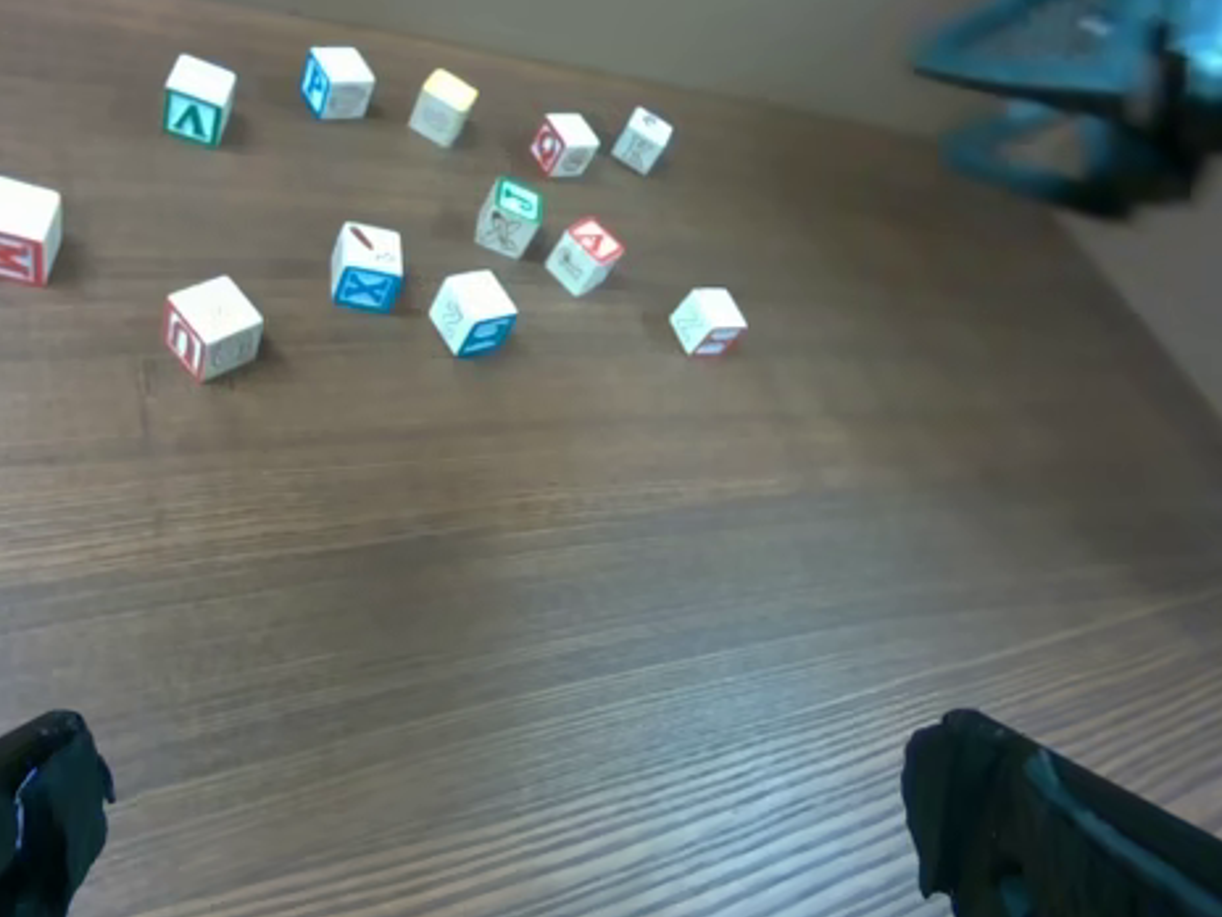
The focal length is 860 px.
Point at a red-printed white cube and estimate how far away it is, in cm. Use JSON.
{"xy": [707, 320], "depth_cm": 51.6}
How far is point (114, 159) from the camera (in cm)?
42.9
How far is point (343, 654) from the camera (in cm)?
34.3
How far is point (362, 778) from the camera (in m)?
0.320
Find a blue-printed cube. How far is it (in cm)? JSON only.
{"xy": [367, 267], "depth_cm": 42.2}
